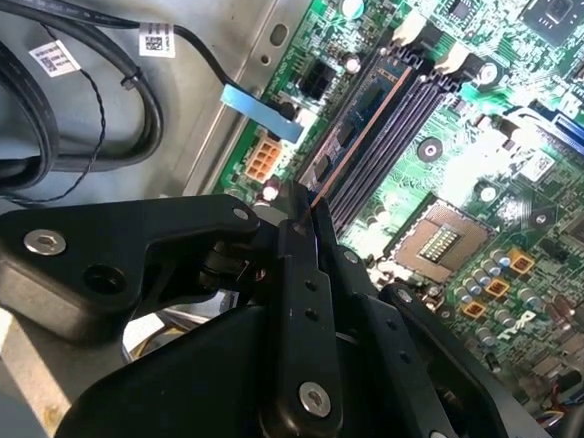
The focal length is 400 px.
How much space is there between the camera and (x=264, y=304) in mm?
98

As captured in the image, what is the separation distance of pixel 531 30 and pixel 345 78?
78 mm

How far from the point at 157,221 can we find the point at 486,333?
0.227 meters

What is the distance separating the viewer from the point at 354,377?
0.263 feet

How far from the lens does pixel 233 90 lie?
15.7cm

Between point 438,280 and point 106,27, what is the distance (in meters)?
0.202

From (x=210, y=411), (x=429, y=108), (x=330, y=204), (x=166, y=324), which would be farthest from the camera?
(x=166, y=324)

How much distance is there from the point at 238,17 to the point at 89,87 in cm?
7.6

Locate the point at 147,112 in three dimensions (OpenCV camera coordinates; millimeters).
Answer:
(-68, -50, 184)

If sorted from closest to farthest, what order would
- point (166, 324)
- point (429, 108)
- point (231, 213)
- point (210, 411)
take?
point (210, 411) → point (231, 213) → point (429, 108) → point (166, 324)

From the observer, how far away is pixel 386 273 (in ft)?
0.714

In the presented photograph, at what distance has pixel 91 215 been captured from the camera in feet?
0.264

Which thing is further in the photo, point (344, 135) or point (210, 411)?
point (344, 135)

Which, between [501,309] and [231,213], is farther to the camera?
[501,309]

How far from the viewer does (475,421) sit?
0.283 ft

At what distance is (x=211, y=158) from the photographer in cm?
19.6

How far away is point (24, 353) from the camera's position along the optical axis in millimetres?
64

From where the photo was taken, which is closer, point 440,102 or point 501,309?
point 440,102

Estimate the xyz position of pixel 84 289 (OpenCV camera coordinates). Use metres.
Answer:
(-0.034, 0.012, 0.064)

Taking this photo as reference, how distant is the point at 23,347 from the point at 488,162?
0.636 ft

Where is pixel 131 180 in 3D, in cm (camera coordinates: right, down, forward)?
(-8.4, -2.0, 20.4)

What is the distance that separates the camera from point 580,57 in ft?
0.550
